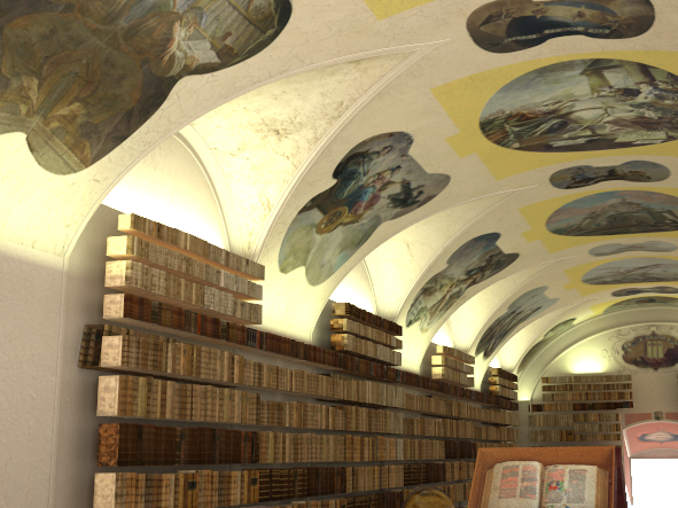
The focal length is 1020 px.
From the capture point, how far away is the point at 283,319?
18.0m

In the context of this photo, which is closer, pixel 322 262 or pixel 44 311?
pixel 44 311

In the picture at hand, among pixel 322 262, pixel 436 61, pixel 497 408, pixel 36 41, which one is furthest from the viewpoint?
pixel 497 408

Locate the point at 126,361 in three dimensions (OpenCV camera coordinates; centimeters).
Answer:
(-244, 124, 1200)

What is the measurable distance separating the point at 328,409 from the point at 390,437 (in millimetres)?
5792

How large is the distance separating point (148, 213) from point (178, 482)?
11.8ft

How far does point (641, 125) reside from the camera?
17.2m

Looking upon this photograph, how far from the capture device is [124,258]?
41.1ft

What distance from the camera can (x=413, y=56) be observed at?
13758mm

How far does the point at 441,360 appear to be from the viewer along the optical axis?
26842mm

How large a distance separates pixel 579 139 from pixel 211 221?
6.92 m

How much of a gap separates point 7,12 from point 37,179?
218 centimetres

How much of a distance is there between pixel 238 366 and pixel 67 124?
504 cm

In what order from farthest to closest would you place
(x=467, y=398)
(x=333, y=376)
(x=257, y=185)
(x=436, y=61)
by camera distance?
1. (x=467, y=398)
2. (x=333, y=376)
3. (x=257, y=185)
4. (x=436, y=61)

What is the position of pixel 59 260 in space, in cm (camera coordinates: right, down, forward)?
(-317, 8, 1183)

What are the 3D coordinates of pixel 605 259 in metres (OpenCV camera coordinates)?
(7.75, 0.17, 29.18)

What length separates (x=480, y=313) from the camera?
99.2 ft

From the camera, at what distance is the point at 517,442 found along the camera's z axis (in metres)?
39.3

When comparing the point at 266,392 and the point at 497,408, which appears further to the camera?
the point at 497,408

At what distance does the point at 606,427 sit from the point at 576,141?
2182 cm

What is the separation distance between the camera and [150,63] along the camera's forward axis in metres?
11.3

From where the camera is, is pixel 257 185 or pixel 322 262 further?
pixel 322 262

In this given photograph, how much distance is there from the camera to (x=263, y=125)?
15.0 meters
